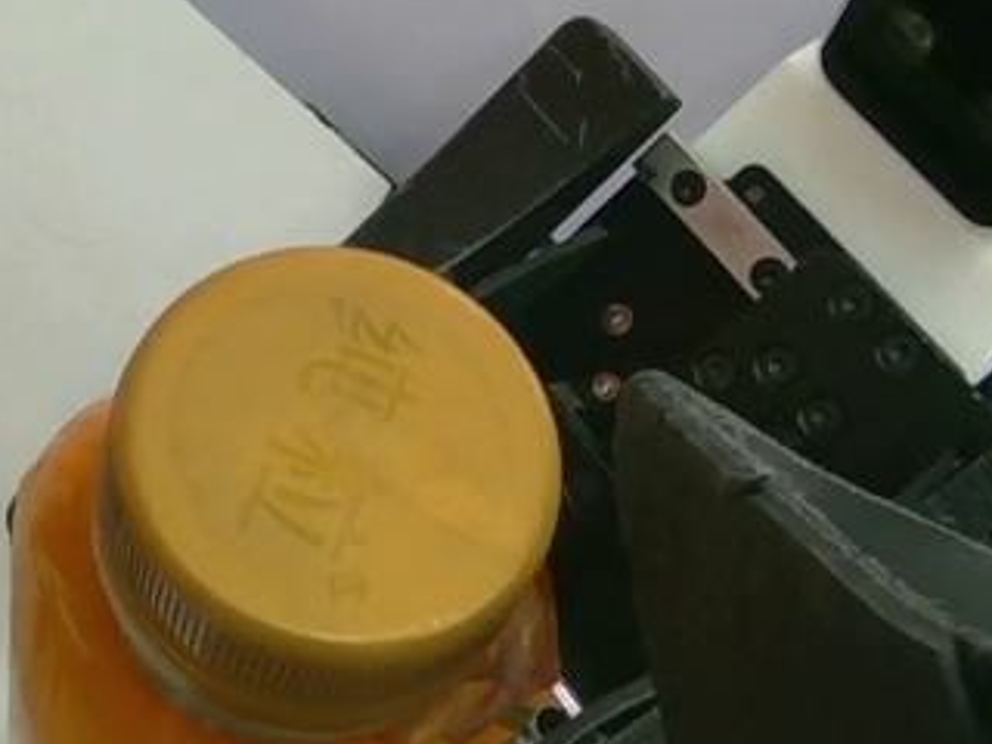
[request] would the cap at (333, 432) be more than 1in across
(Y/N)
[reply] Y.
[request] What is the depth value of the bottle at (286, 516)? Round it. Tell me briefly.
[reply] Close to 4in.
